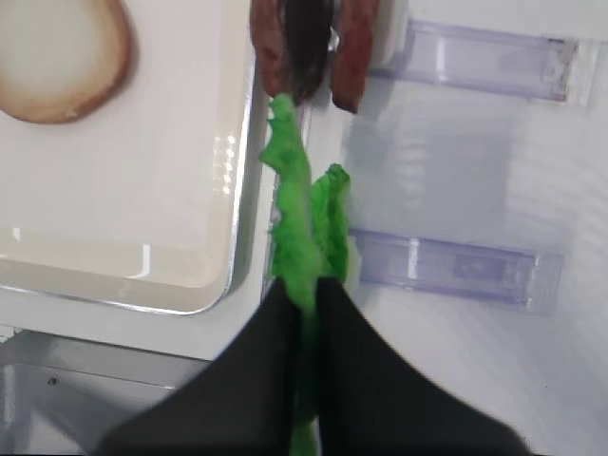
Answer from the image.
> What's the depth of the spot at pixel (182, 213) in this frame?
Roughly 30.1cm from the viewpoint.
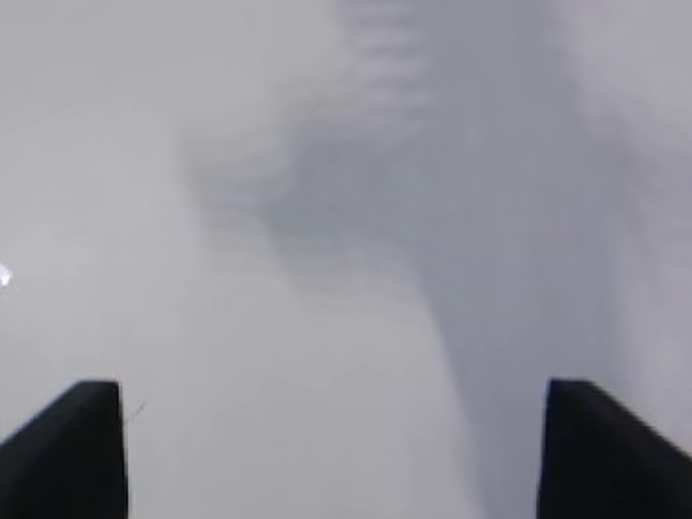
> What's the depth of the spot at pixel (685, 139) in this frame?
Roughly 29.9cm from the viewpoint.
